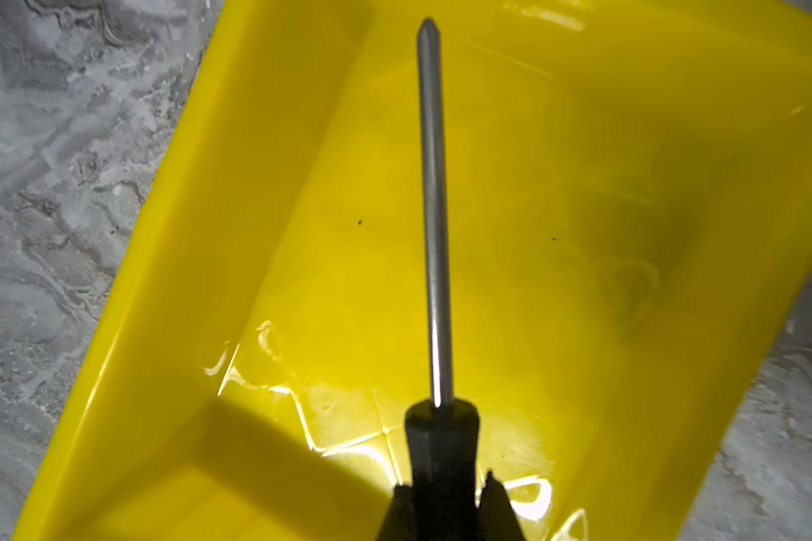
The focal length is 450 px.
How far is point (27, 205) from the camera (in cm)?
24.4
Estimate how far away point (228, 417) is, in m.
0.21
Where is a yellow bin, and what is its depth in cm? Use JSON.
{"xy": [666, 118], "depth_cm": 18.8}
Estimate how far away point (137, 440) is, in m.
0.17
